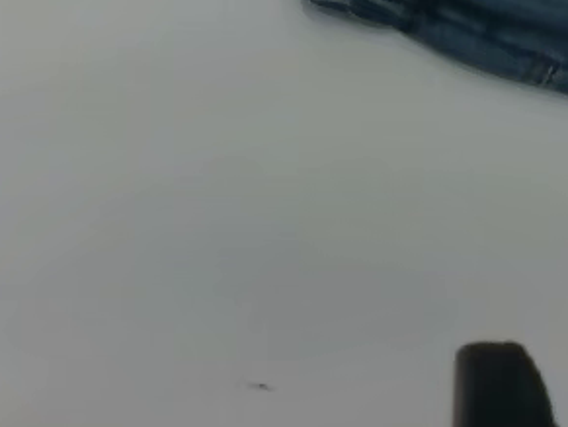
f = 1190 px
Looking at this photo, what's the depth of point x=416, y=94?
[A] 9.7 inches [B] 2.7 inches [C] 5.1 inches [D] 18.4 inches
[D]

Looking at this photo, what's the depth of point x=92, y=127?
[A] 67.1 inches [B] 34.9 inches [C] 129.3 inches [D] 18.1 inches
[D]

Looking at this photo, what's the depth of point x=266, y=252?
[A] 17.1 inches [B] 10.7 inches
[A]

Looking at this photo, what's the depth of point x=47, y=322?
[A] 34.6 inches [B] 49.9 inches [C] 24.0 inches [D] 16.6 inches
[D]

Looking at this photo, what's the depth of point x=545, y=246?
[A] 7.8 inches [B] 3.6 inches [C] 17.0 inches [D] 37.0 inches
[C]

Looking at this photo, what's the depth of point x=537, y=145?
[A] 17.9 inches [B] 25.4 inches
[A]

